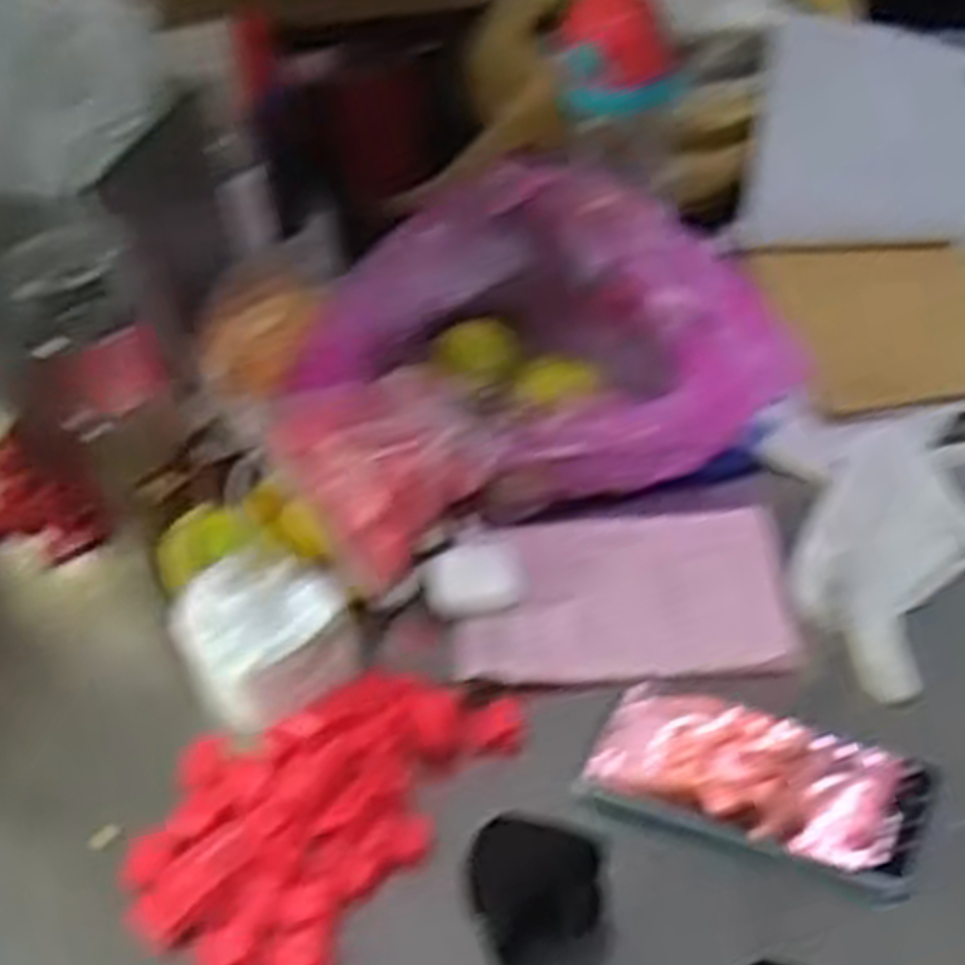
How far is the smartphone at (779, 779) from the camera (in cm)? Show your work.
Opposite edges: (599, 733), (925, 833)
Actual span across the view ≈ 16.2 cm
Apparent span = √((925 − 599)² + (833 − 733)²) = 341 px
Focal length ≈ 1470 px
Distance = focal length × actual span ÷ apparent span = 1470 × 16.2 ÷ 341 = 69.8 cm
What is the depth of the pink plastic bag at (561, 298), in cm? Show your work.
Opposite edges: (307, 502), (716, 244)
Actual span across the view ≈ 28.4 cm
Apparent span = √((716 − 307)² + (502 − 244)²) = 484 px
Distance = focal length × actual span ÷ apparent span = 1470 × 28.4 ÷ 484 = 86.3 cm
